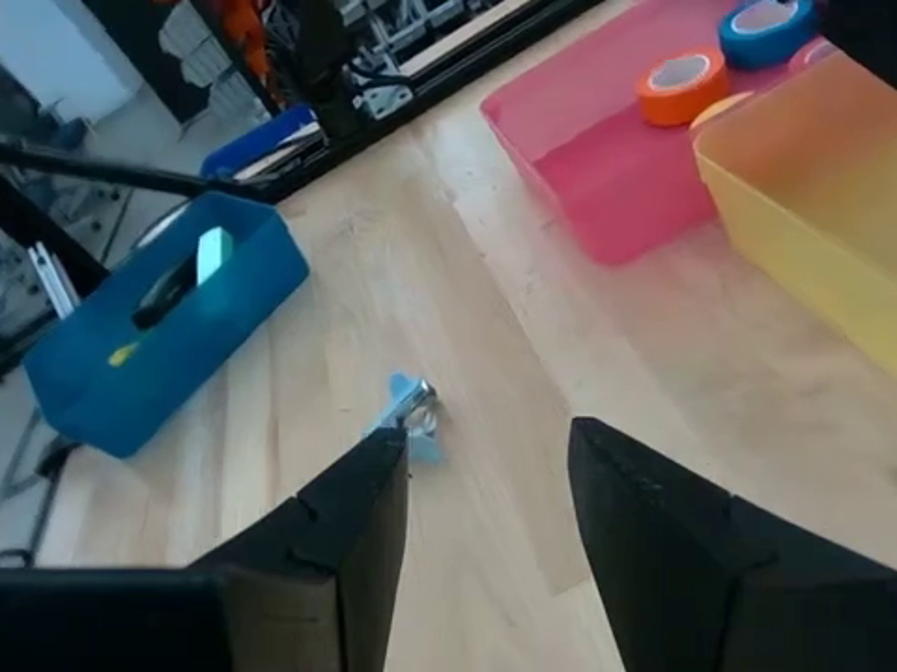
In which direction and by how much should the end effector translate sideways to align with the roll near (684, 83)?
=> right 182 millimeters
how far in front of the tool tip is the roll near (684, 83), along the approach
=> about 396 millimeters
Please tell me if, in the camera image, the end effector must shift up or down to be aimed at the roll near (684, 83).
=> up
